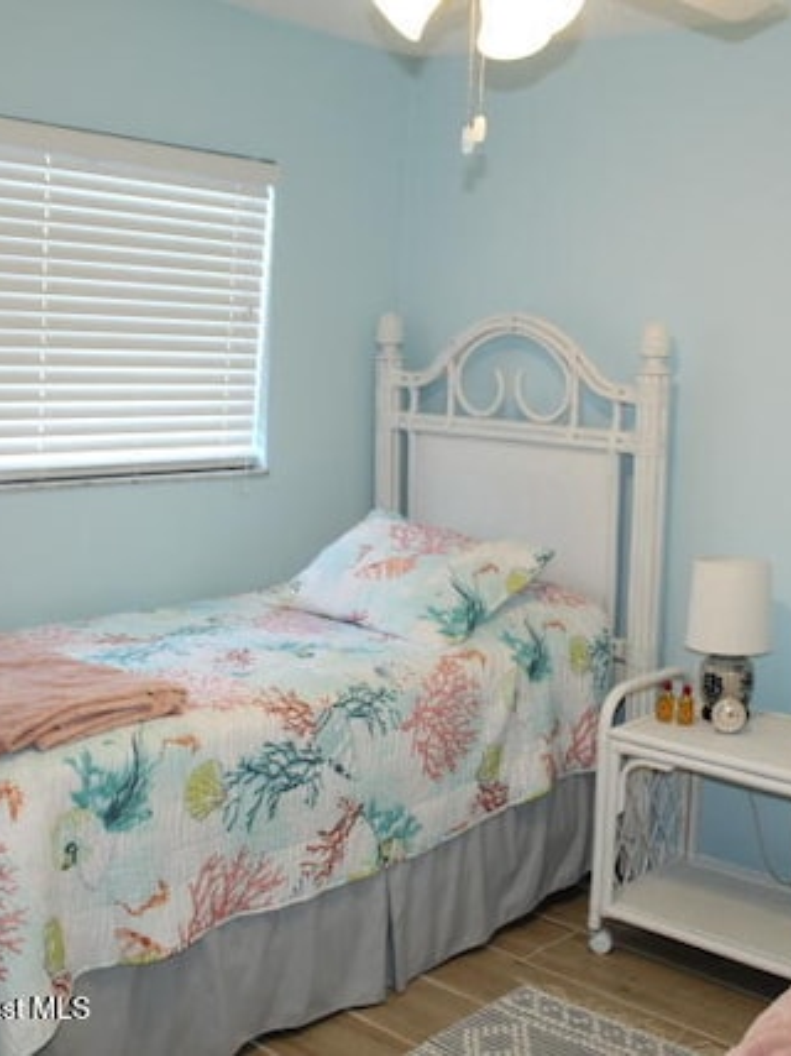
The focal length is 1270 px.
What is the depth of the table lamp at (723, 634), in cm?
305.3
